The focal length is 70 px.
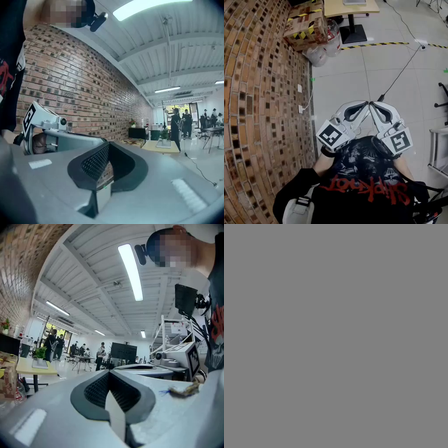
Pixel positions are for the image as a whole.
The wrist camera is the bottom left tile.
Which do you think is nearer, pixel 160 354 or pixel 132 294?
pixel 160 354

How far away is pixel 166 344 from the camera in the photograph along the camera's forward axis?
3.097 feet

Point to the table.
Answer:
[28,367]

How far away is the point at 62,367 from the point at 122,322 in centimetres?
378.1

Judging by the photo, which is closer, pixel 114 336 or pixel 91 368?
pixel 91 368

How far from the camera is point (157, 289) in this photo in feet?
4.47

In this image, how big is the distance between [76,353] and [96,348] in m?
1.40

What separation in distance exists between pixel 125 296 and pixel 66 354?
18.271 feet

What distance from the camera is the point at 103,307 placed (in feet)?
8.93

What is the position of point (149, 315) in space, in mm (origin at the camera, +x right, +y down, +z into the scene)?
(1577, -867, 2600)

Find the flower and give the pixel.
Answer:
(39, 352)

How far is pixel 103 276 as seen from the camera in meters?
1.41

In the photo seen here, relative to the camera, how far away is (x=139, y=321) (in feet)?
10.59

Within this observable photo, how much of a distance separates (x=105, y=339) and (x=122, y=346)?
220.1 cm

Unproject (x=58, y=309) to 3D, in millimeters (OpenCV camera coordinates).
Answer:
(-2322, -1140, 2445)

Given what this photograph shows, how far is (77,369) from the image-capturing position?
118.79 inches

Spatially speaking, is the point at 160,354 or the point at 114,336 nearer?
the point at 160,354

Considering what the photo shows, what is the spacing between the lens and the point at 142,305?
7.115 feet

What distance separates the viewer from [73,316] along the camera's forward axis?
4027mm
